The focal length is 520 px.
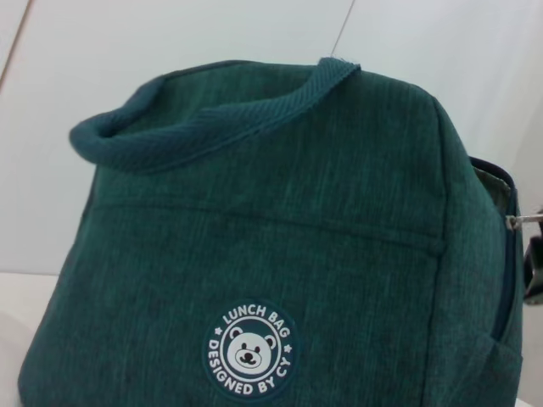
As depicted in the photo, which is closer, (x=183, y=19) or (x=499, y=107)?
(x=183, y=19)

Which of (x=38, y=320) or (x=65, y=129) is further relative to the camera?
(x=65, y=129)

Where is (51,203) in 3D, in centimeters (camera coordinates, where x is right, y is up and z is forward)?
(-18.7, 0.2, 45.3)

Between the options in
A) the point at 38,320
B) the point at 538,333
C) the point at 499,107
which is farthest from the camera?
the point at 538,333

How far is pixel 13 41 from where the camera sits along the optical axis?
38.3 centimetres

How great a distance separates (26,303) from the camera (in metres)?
0.395

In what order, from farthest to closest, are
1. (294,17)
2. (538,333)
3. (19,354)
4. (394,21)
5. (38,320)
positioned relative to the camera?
1. (538,333)
2. (394,21)
3. (294,17)
4. (38,320)
5. (19,354)

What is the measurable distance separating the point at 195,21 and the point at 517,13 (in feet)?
3.020

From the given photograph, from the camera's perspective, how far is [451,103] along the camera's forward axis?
3.404ft

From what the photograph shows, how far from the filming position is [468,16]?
95.1 centimetres

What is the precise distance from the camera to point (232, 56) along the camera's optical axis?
55.0 cm

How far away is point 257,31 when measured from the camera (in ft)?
1.853

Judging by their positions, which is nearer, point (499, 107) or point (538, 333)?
point (499, 107)

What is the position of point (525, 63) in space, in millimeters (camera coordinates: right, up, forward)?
(645, 357, 1298)

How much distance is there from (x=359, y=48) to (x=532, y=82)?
0.907 meters

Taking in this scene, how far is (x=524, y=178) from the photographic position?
159.2 centimetres

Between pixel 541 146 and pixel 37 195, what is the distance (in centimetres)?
152.6

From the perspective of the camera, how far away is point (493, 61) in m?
1.131

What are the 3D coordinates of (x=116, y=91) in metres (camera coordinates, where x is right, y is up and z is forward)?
(-0.132, 0.102, 0.461)

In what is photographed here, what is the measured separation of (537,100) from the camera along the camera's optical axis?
151.1 centimetres

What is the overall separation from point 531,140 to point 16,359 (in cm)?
161.5

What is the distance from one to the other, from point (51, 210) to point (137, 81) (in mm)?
138

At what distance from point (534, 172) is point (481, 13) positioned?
0.758 meters
